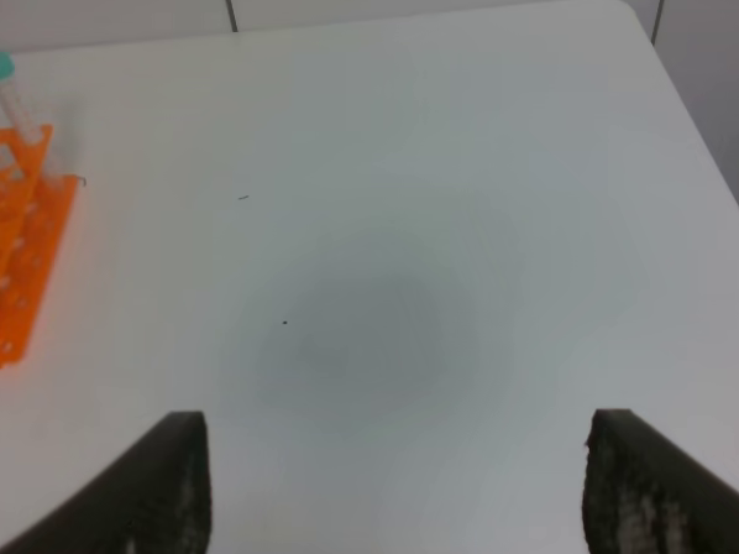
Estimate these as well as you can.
- Is pixel (367, 77) nearer the camera than pixel (320, 412), or is it the reverse?
- Pixel (320, 412).
- Which one is farther, camera-wise: the bare white table seen at (383, 220) or pixel (93, 429)?
- The bare white table seen at (383, 220).
- Q: distance between the bare white table seen at (383, 220) and pixel (324, 118)? Round it.
- About 13 centimeters.
- Give me the depth of pixel (687, 277). Round it.
- About 47 centimeters.
- Out of pixel (724, 456) and pixel (324, 118), which one is the farther away?
- Pixel (324, 118).
- Roughly how far is pixel (724, 456) from pixel (93, 429) in the actual scene? Round it.
- About 9 centimeters.
